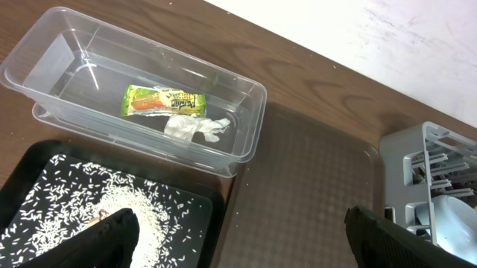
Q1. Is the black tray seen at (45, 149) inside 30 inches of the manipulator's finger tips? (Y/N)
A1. Y

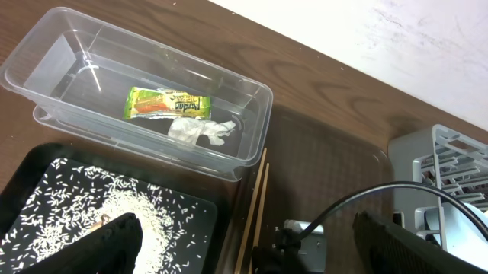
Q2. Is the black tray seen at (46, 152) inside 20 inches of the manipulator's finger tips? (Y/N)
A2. Y

